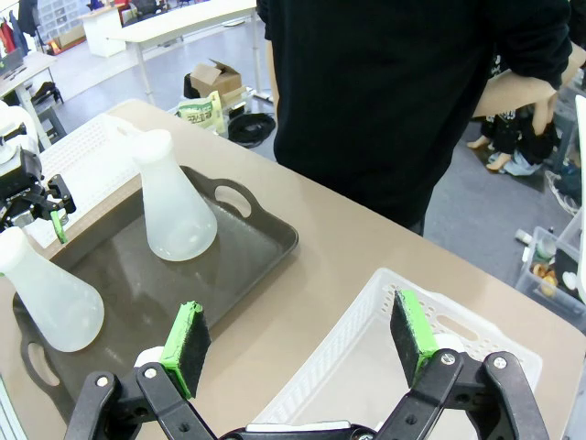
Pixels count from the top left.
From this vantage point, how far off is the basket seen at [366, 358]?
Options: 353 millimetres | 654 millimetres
353 millimetres
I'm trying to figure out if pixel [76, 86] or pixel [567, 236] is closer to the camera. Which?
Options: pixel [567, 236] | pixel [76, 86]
pixel [567, 236]
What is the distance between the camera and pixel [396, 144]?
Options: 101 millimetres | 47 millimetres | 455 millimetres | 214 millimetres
455 millimetres
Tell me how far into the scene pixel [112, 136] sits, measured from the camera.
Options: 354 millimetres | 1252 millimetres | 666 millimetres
666 millimetres
